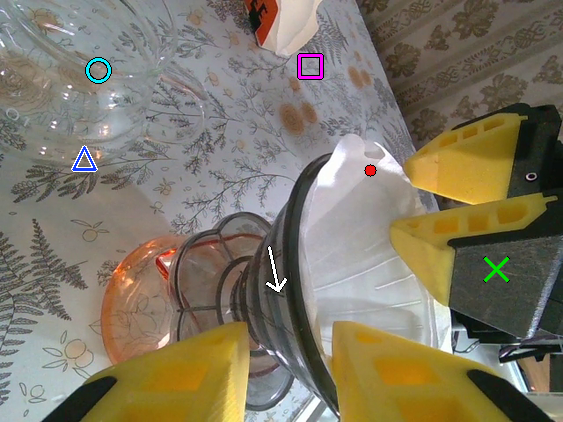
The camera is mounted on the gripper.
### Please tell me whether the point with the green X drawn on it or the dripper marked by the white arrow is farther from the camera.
the point with the green X drawn on it

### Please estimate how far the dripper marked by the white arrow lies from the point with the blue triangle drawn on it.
approx. 18.5cm

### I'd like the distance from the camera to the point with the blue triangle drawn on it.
approx. 22.4cm

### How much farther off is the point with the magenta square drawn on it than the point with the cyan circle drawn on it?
approx. 21.7cm

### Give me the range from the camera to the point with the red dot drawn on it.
approx. 14.7cm

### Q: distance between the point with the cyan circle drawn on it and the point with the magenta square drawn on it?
approx. 29.1cm

